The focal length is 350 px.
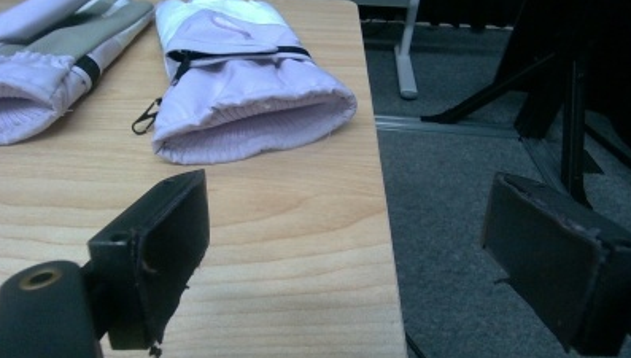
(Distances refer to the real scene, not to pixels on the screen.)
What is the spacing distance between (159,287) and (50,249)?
0.122 m

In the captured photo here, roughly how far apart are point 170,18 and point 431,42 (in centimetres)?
189.6

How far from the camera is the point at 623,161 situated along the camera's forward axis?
3.649ft

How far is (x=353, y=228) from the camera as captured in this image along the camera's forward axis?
16.5 cm

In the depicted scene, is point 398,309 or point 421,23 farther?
point 421,23

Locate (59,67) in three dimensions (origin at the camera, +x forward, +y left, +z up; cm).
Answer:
(21.8, 16.5, 7.2)

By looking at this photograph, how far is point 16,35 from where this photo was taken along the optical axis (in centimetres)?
24.6

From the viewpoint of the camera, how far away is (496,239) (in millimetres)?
88

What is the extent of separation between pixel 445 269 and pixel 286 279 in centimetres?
81.3

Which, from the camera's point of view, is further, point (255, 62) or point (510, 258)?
point (255, 62)

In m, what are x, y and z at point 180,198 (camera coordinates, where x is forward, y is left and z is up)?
(0.078, 0.031, -0.004)

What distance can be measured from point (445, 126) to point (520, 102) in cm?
41.2

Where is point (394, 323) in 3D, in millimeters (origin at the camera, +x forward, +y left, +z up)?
(132, -30, -55)

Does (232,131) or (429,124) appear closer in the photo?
(232,131)

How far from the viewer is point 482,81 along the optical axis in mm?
1578

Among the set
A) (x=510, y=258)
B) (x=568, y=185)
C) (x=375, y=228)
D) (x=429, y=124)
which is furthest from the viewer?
(x=429, y=124)

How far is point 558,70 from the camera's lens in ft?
3.512

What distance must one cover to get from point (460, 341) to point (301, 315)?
746mm

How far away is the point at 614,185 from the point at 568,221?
130.7cm

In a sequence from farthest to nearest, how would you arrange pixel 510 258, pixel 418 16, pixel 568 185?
1. pixel 418 16
2. pixel 568 185
3. pixel 510 258

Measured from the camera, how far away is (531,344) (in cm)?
74.4

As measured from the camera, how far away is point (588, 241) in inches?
2.46

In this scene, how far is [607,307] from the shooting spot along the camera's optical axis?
0.205ft
